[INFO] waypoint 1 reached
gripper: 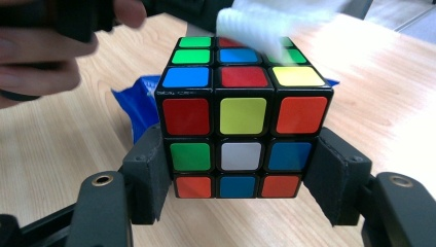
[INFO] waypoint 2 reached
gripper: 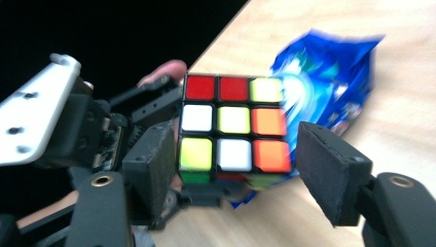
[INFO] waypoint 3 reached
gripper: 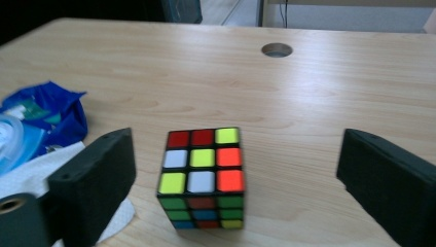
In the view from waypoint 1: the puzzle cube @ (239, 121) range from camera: 7.7 cm
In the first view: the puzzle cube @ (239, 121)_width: 5.6 cm
